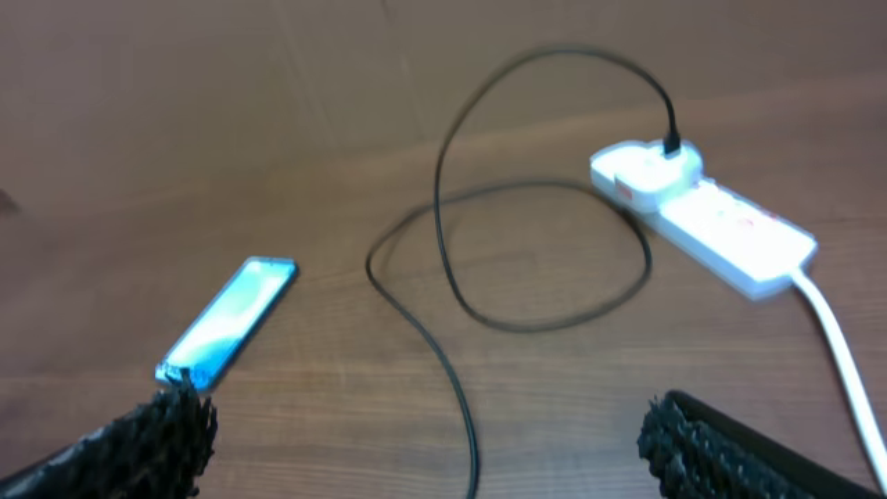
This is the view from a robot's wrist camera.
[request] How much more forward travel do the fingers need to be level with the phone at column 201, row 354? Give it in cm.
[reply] 27.0 cm ahead.
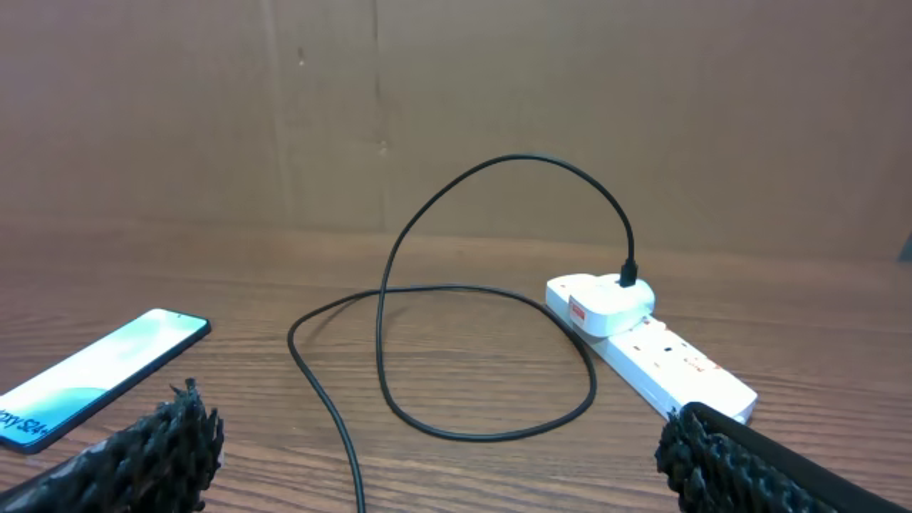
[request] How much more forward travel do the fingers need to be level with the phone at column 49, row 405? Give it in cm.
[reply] 18.6 cm ahead.
